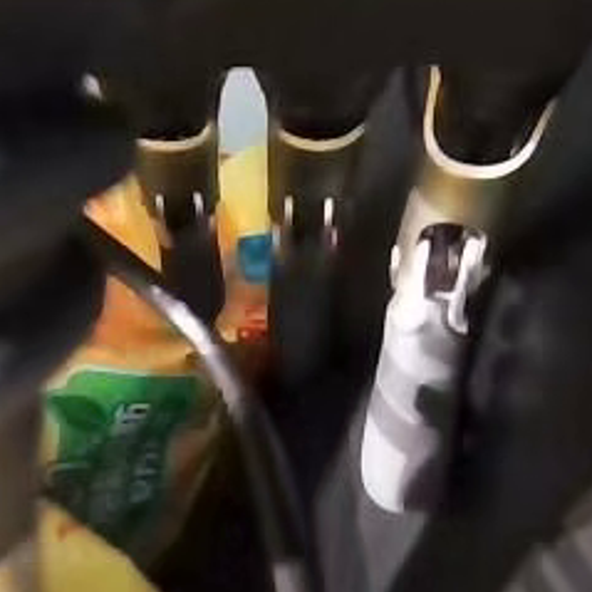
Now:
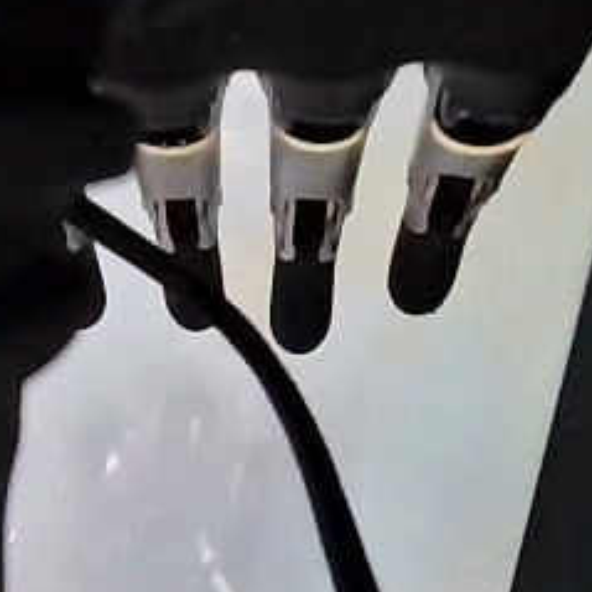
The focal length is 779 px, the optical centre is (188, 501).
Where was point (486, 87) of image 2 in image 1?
on the gripper
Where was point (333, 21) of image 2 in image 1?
on the gripper
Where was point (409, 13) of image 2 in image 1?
on the gripper
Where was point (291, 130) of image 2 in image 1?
on the gripper
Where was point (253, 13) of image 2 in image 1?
on the gripper
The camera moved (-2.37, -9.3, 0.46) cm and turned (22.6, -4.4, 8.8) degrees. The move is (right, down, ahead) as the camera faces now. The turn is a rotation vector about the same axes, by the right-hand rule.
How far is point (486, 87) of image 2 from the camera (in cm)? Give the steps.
Match in image 1: it moves with the camera, so can't triangulate
Depth ≈ 10.6 cm
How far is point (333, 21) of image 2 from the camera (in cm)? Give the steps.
Match in image 1: it moves with the camera, so can't triangulate
Depth ≈ 6.9 cm
